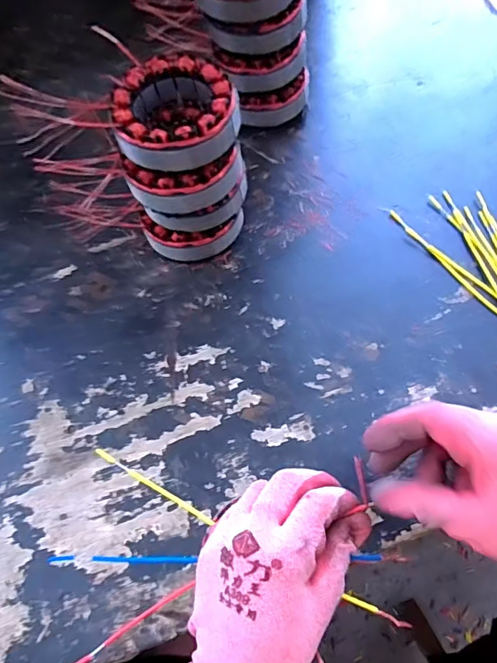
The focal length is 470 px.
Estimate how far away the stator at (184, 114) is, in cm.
33.4
